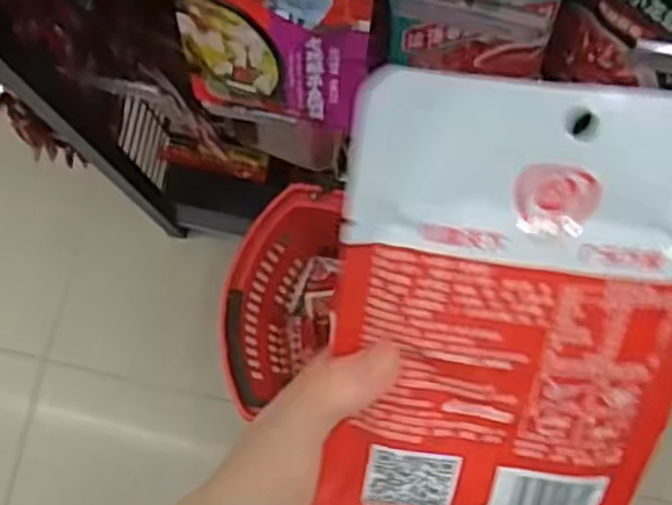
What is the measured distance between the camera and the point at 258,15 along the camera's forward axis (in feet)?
2.281

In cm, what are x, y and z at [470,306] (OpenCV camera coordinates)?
(4.0, 1.6, 24.7)

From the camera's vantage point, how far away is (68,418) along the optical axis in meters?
1.420

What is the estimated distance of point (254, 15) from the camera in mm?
696

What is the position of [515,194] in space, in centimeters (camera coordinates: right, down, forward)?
(5.0, -1.6, 23.3)

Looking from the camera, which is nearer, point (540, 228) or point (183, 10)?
point (540, 228)

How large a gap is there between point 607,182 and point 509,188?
2.7 cm

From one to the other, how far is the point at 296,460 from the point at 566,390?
0.292 feet

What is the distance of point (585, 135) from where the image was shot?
8.80 inches

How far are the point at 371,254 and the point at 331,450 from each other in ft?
0.246

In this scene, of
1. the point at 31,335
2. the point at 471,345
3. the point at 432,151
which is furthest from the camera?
the point at 31,335

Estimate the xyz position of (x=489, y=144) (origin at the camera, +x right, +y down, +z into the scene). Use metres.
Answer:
(0.041, -0.029, 0.226)

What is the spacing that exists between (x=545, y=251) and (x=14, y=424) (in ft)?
4.886

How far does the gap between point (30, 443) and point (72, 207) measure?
17.32 inches

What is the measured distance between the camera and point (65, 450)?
4.665 feet

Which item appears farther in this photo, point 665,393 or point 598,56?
point 598,56

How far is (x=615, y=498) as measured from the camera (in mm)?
286

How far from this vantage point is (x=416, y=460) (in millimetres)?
278

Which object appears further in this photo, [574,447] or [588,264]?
[574,447]

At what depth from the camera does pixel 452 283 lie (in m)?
0.244

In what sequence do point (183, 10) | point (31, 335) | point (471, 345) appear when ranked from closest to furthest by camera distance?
point (471, 345)
point (183, 10)
point (31, 335)

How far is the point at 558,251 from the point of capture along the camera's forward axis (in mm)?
239

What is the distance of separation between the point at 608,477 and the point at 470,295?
9.0 centimetres
